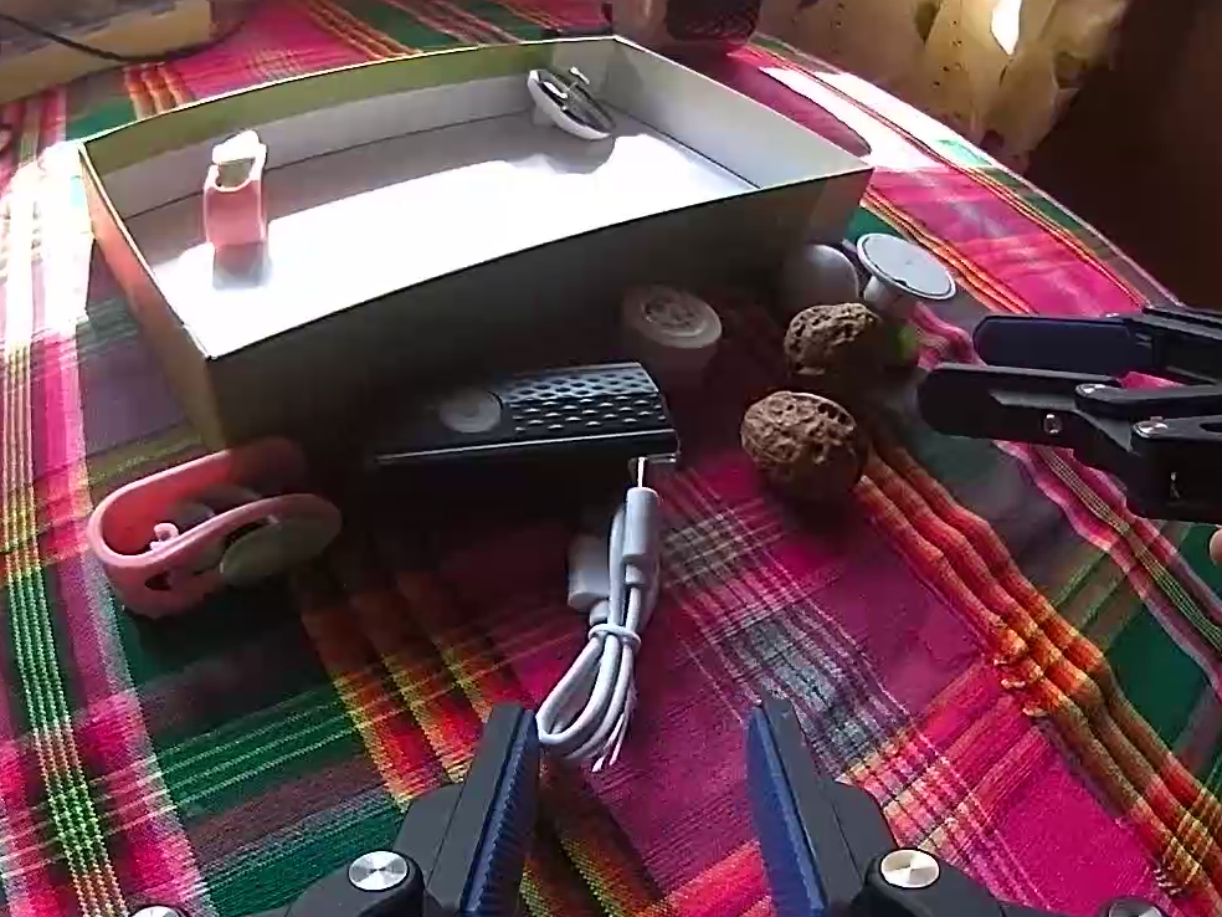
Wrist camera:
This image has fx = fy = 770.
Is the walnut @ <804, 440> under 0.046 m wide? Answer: Yep.
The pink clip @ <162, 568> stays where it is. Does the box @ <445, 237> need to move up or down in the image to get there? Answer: Down.
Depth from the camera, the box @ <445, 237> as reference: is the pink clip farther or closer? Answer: Closer.
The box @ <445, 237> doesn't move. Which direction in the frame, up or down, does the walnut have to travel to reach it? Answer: Up.
